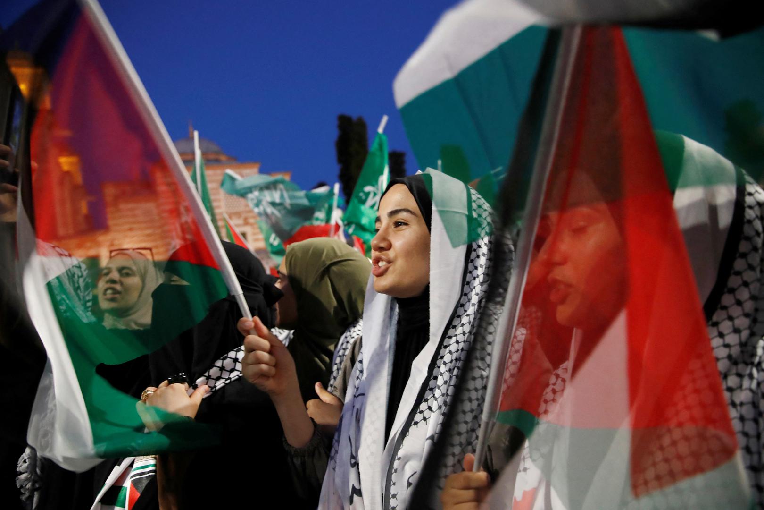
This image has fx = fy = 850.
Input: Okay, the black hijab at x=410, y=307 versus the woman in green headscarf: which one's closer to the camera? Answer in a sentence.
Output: When the black hijab at x=410, y=307 and the woman in green headscarf are compared by distance to the camera, the closer is the black hijab.
